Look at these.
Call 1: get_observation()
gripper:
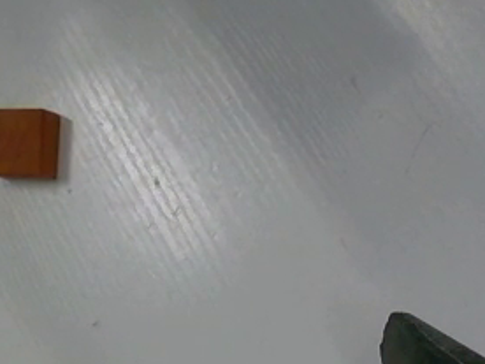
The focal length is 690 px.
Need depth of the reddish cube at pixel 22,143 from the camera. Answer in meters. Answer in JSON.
{"answer_m": 0.297}
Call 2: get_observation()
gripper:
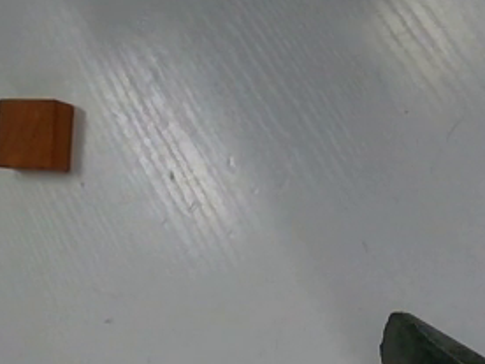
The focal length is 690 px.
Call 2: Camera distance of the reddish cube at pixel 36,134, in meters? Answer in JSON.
{"answer_m": 0.290}
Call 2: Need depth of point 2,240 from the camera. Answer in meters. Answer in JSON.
{"answer_m": 0.308}
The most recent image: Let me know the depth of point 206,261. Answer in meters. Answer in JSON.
{"answer_m": 0.279}
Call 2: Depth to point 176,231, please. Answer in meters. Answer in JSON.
{"answer_m": 0.284}
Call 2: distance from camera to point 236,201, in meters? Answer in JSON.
{"answer_m": 0.277}
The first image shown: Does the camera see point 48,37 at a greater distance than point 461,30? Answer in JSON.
{"answer": true}
